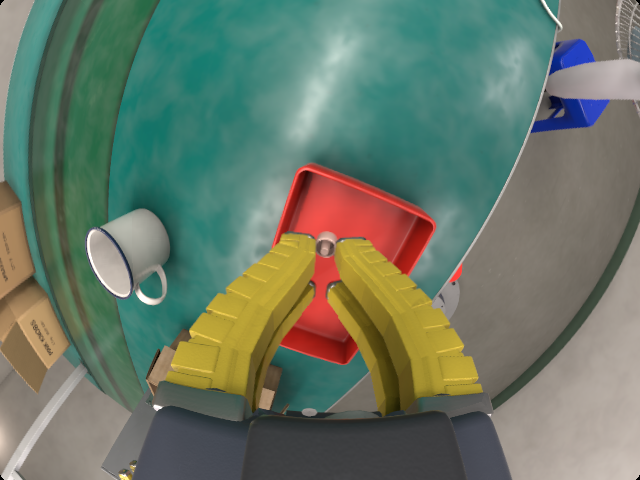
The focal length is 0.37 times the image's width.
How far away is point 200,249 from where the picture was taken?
0.839 feet

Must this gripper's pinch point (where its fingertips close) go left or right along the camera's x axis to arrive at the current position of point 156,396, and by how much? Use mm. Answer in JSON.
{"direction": "left", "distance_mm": 43}

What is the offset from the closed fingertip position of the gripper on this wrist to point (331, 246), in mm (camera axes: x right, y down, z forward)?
(5, -14, 0)

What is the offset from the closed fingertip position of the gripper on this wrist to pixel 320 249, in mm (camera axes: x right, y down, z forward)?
(-2, -12, -12)

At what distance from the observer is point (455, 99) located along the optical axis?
0.168 meters

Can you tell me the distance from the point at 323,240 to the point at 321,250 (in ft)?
0.034

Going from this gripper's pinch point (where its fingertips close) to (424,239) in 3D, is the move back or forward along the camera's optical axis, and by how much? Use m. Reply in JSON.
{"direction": "forward", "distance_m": 0.042}

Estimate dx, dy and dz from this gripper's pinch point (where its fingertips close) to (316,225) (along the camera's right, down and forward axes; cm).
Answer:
(-0.5, -3.1, 8.1)

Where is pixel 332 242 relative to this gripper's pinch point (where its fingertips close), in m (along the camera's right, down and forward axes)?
(0.005, -0.016, -0.011)

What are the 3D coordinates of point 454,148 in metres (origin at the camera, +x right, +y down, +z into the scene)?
(0.124, -0.085, 0.186)

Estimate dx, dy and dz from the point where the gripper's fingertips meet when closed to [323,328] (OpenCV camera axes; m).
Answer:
(0.002, 0.090, 0.132)

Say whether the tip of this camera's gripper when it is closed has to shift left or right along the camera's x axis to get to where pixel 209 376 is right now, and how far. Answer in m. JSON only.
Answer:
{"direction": "left", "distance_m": 0.032}

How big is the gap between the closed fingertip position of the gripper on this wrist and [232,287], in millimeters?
69

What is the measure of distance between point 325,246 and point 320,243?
12 millimetres

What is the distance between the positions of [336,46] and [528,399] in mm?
2555

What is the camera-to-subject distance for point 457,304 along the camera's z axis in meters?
1.069

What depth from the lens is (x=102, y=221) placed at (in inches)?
10.34

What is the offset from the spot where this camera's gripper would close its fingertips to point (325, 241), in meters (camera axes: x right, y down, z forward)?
(0.001, -0.017, -0.007)

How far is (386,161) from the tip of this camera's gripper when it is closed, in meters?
0.118

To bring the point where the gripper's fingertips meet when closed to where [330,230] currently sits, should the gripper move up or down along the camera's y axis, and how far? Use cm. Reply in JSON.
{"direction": "up", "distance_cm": 2.7}
